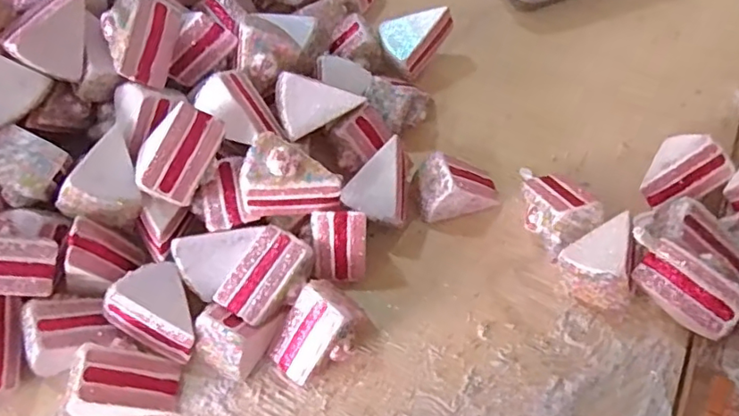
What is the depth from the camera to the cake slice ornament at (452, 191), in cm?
60.0
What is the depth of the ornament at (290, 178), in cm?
52.8
